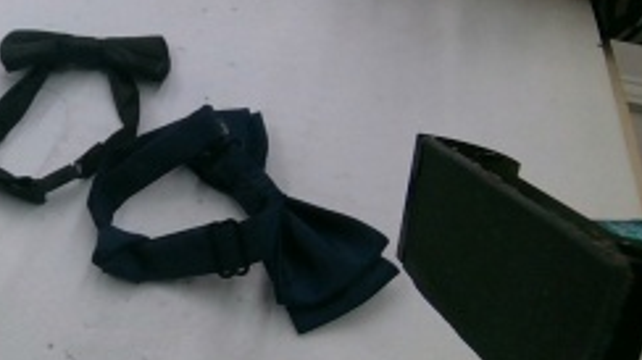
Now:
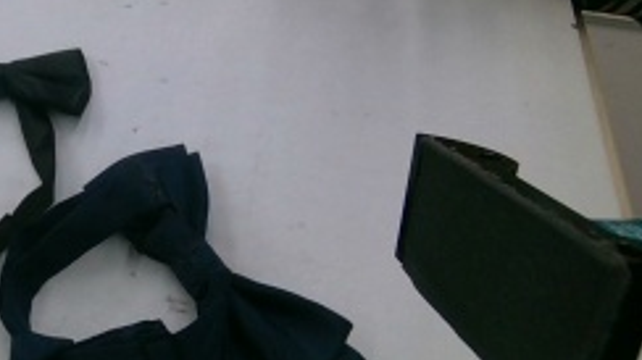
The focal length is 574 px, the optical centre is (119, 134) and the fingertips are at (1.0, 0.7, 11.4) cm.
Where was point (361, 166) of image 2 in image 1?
[401, 137]
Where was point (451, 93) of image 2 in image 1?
[483, 89]
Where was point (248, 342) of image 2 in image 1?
[297, 246]
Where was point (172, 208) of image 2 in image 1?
[237, 143]
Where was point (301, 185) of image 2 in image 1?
[347, 146]
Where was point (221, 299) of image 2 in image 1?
[276, 209]
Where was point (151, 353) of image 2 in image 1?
[216, 237]
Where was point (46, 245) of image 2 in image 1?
[131, 163]
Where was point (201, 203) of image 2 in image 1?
[261, 147]
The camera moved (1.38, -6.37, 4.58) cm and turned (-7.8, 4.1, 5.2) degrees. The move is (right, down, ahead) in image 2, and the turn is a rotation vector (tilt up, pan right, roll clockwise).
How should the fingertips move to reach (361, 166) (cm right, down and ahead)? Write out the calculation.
Match in image 1: (401, 137)
Lens distortion: small
With the camera's turn undone = (401, 137) rotated by (7.8, -4.1, -5.2) degrees = (350, 36)
Shift in y = 36 - 166 = -130 px
Pixels from centre = 36 - 134 = -98 px
Depth = (focal length · move down - pixels from centre · move ahead) / shift = (574 · (-6.37) - (-98) · 4.58) / (-130) = (-3656.38 - (-448.84)) / (-130) = -3207.54 / (-130) = 24.7 cm
Right of the camera = (x - centre x) · depth / focal length = (361 - 119) · 24.7 / 574 = 10.4 cm
Down from the camera = (y - centre y) · depth / focal length = (166 - 134) · 24.7 / 574 = 1.4 cm
From the fingertips = (right, down, depth) - fingertips = (10.4, 1.4, 24.7) - (1.0, 0.7, 11.4) = (9.4, 0.7, 13.3) cm
Between the fingers? no
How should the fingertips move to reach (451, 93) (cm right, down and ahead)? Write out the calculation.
Match in image 1: (483, 89)
Lens distortion: small
With the camera's turn undone = (483, 89) rotated by (7.8, -4.1, -5.2) degrees = (427, -18)
Shift in y = -18 - 93 = -111 px
Pixels from centre = -18 - 134 = -152 px
Depth = (focal length · move down - pixels from centre · move ahead) / shift = (574 · (-6.37) - (-152) · 4.58) / (-111) = (-3656.38 - (-696.16)) / (-111) = -2960.22 / (-111) = 26.7 cm
Right of the camera ≈ 15.6 cm
Down from the camera ≈ -1.9 cm
From the fingertips = (right, down, depth) - fingertips = (15.6, -1.9, 26.7) - (1.0, 0.7, 11.4) = (14.6, -2.6, 15.3) cm
Between the fingers? no
